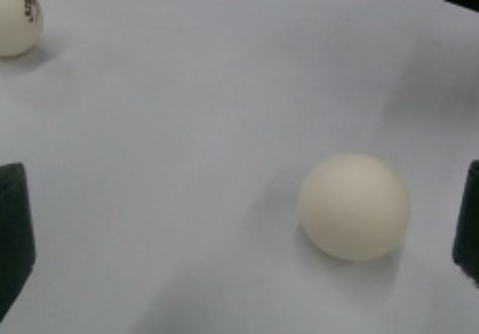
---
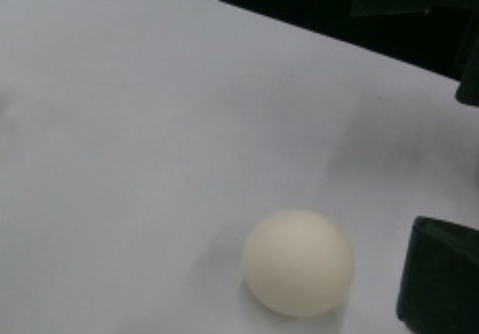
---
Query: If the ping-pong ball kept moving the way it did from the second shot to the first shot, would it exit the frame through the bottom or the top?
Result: the top
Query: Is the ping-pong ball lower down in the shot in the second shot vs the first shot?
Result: yes
